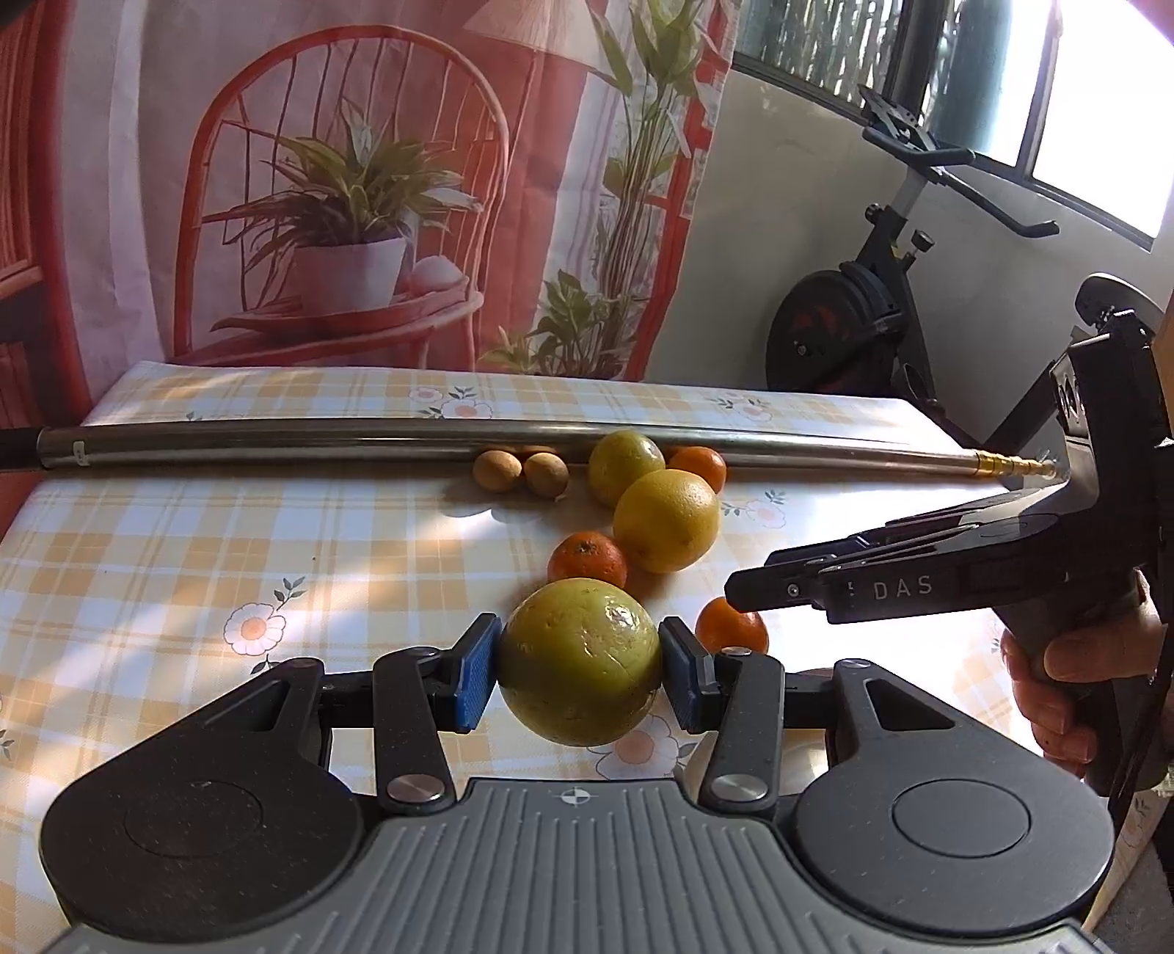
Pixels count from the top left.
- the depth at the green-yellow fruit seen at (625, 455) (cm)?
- 32.0 cm.
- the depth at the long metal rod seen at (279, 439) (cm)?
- 29.7 cm.
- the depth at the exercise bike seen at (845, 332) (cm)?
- 118.2 cm.
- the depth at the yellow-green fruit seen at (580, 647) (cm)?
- 12.3 cm.
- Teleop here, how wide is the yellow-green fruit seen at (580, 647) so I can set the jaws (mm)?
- 40 mm.
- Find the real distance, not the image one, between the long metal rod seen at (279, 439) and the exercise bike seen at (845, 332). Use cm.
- 127.0 cm.
